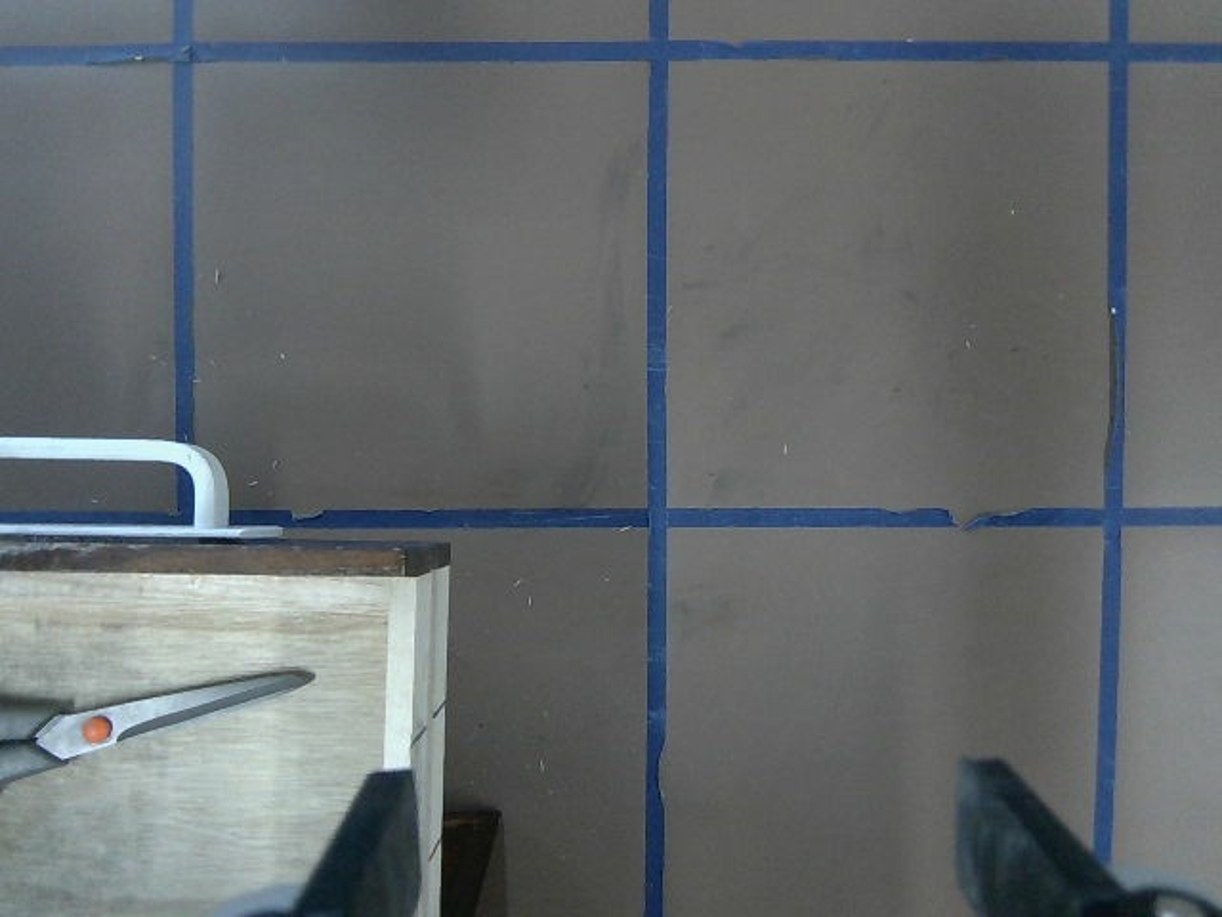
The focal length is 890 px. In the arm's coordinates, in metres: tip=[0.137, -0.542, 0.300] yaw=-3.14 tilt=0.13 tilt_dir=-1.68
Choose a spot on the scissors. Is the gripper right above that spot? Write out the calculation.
Scissors: at (44, 736)
Going straight down, the gripper lands at: (636, 584)
Offset right in the image ~ -0.231 m
Offset up in the image ~ -0.039 m
Image right, in the arm's axes = (cos(yaw), sin(yaw)) = (cos(-3.14), sin(-3.14)) = (-1.000, -0.002)
Image up, in the arm's axes = (-sin(yaw), cos(yaw)) = (0.002, -1.000)
Move = offset right * image right + offset up * image up = -0.231 * (-1.000, -0.002) + (-0.039) * (0.002, -1.000) = (0.231, 0.039) m
Goal = tip + move = (0.137, -0.542) + (0.231, 0.039) = (0.368, -0.503) m
Length of the move = sqrt(0.231**2 + 0.039**2) = 0.234 m
Lined up (within 0.02 m)? 0.234 >= 0.02, so no
